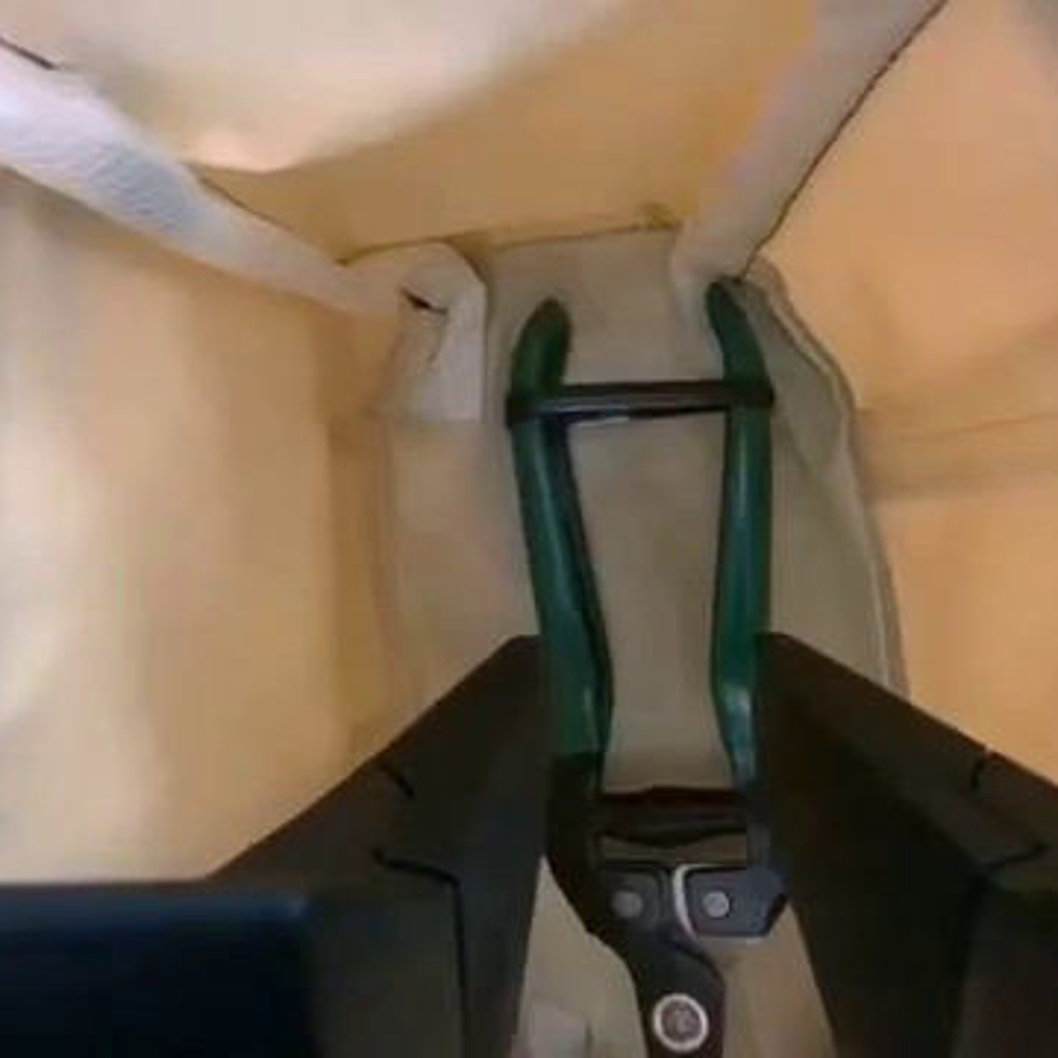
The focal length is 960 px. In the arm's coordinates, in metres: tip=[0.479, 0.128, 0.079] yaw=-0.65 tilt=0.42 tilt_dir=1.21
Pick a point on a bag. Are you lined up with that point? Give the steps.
Bag: at (83, 589)
Where the gripper would land: (681, 636)
Gap right in the image: about -0.063 m
Gap up in the image: about 0.011 m
Image right, in the arm's axes = (cos(yaw), sin(yaw)) = (cos(-0.65), sin(-0.65)) = (0.796, -0.605)
Image up, in the arm's axes = (-sin(yaw), cos(yaw)) = (0.605, 0.796)
Move = gap right * image right + gap up * image up = -0.063 * (0.796, -0.605) + 0.011 * (0.605, 0.796) = (-0.043, 0.047) m
New position = tip + move = (0.479, 0.128) + (-0.043, 0.047) = (0.436, 0.175) m
Length of the move = sqrt((-0.043)^2 + 0.047^2) = 0.064 m
Lined up (within 0.02 m)? 0.064 >= 0.02, so no
